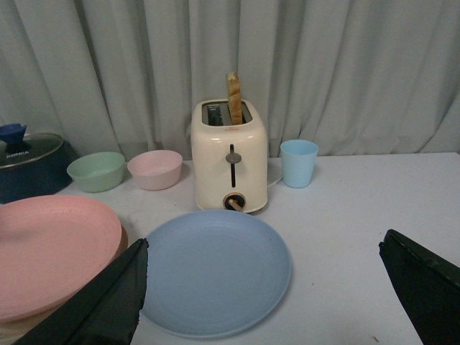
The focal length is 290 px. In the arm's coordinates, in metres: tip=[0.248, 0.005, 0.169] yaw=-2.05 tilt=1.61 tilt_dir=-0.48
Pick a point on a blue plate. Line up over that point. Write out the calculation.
Blue plate: pixel (212, 269)
Where the gripper would land: below the image
Offset right in the image ≈ -0.042 m
Offset up in the image ≈ 0.229 m
Image right, in the arm's axes = (cos(yaw), sin(yaw)) = (cos(-2.05), sin(-2.05)) = (-0.461, -0.887)
Image up, in the arm's axes = (-sin(yaw), cos(yaw)) = (0.887, -0.461)
Move = offset right · image right + offset up · image up = -0.042 · (-0.461, -0.887) + 0.229 · (0.887, -0.461) = (0.222, -0.068) m
Target = tip + move = (0.248, 0.005) + (0.222, -0.068) = (0.470, -0.063) m
Length of the move = √(0.222² + (-0.068)²) = 0.232 m
Lined up to begin with (within 0.02 m)? 0.232 ≥ 0.02, so no
